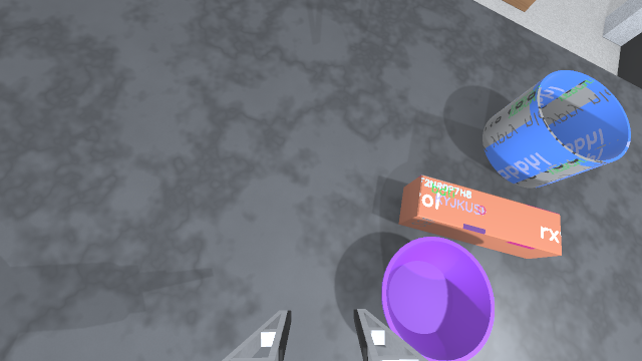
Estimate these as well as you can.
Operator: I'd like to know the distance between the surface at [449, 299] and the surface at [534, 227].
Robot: around 9 centimetres
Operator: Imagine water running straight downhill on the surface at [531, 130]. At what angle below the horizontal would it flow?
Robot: around 90°
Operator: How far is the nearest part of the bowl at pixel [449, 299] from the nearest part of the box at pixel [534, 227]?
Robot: around 1 centimetre
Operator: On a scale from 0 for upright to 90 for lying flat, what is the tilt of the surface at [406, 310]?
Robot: around 90°
